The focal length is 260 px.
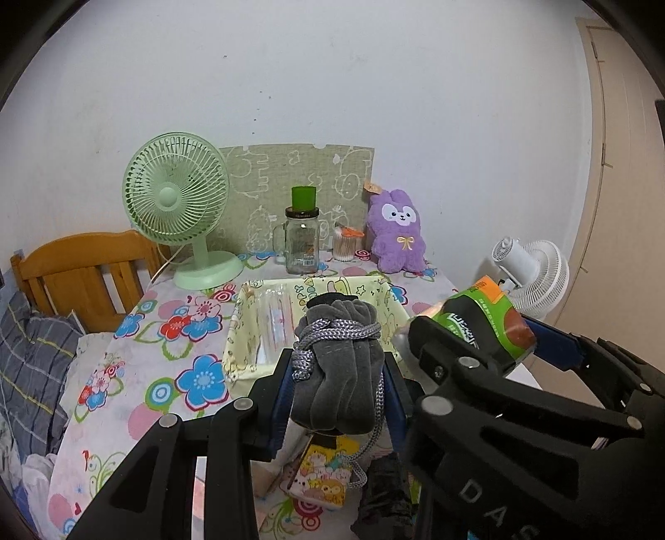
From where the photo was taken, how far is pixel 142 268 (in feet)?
1.949

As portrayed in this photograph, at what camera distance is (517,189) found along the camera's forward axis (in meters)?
0.676

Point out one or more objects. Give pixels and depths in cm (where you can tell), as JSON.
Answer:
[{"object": "wooden chair", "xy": [79, 266]}, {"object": "green desk fan", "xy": [179, 204], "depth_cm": 35.1}, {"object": "purple plush bunny", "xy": [396, 233], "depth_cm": 56.1}, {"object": "green lid", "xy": [303, 199], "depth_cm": 48.5}, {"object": "yellow cartoon storage box", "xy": [245, 332], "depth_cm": 27.7}, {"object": "grey drawstring pouch", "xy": [338, 362], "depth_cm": 9.1}]

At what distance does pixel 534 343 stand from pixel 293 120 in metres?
0.621

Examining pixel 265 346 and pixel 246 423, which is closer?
pixel 246 423

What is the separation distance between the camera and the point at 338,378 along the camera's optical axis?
8.8 cm

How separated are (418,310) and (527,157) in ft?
2.436

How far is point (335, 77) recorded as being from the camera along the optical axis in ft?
1.492

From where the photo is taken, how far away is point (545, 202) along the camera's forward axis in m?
0.718

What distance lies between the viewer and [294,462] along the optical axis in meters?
0.212

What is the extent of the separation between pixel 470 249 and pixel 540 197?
0.412 metres

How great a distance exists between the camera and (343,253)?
0.619m

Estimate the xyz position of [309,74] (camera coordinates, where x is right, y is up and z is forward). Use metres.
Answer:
(-0.060, 0.511, 0.442)

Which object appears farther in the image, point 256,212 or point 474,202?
point 474,202

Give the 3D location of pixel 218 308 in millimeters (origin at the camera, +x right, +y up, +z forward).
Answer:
(-211, -32, 429)

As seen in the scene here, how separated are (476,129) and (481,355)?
2.572 ft

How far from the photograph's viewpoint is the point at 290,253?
0.527 metres

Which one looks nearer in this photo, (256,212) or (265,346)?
(265,346)
